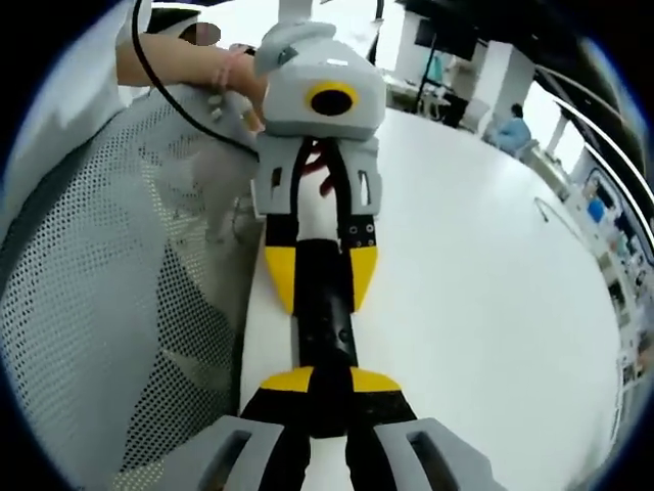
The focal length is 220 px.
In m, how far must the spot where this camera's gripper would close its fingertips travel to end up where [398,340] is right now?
0.051

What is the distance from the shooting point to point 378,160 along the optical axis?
0.314 m

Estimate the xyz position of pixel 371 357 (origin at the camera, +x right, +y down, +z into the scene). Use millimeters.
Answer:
(32, 69, 146)

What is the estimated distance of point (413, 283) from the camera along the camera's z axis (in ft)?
0.612

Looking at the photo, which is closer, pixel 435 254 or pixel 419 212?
pixel 435 254

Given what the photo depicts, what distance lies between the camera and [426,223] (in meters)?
0.237

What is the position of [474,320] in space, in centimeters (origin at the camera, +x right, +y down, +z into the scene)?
(14.2, 5.6, 16.9)

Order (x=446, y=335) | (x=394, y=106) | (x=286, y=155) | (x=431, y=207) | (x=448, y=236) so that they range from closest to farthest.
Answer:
1. (x=286, y=155)
2. (x=446, y=335)
3. (x=448, y=236)
4. (x=431, y=207)
5. (x=394, y=106)

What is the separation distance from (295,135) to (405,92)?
2.129 metres

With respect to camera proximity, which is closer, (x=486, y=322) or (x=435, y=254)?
(x=486, y=322)

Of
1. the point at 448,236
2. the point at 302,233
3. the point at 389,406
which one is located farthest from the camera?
the point at 448,236

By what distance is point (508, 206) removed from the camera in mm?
313

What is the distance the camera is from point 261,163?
0.135 m

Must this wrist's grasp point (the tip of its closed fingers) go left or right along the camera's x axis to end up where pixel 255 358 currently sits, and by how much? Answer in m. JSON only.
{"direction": "left", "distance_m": 0.062}

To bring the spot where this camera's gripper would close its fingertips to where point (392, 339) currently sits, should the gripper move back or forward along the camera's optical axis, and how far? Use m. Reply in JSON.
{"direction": "forward", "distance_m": 0.028}

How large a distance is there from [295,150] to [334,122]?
0.037 m

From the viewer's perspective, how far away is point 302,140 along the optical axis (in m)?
0.136

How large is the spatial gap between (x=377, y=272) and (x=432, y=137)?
1.598ft

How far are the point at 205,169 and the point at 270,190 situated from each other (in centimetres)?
7.8

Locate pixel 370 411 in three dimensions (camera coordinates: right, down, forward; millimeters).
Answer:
(15, 53, 63)

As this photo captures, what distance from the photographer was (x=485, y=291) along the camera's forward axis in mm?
190

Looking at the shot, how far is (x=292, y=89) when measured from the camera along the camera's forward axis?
0.088 m

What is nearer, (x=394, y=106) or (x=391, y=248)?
(x=391, y=248)

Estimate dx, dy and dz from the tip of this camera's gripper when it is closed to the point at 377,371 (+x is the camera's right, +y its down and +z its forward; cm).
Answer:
(2.5, 2.3, 1.2)

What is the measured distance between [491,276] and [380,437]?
0.782 feet

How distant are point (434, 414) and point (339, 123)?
0.216 metres

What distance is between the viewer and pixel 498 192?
0.337 m
